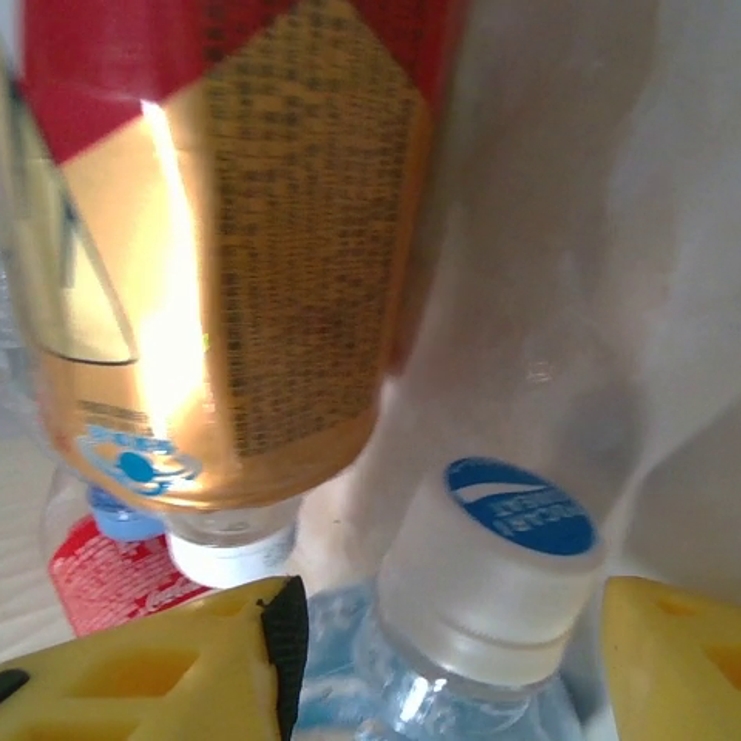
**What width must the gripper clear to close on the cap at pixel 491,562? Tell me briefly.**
roughly 3.1 cm

